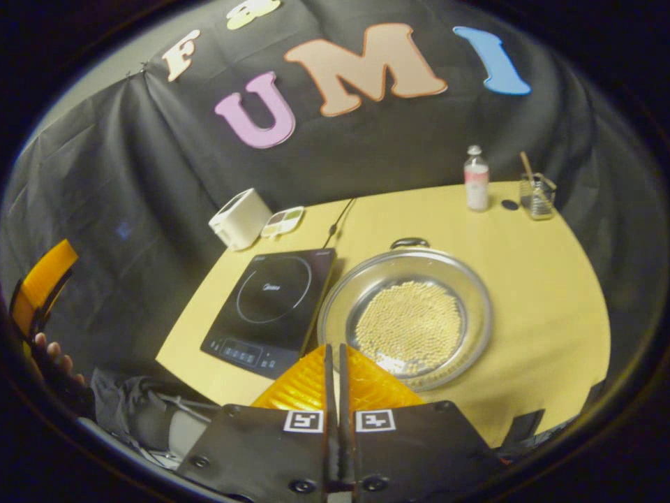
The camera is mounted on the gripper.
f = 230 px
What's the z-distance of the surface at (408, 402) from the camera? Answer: 0.072 m.
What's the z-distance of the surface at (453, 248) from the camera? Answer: 0.466 m.
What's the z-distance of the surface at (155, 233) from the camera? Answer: 0.739 m.
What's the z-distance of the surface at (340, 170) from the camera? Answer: 0.689 m.
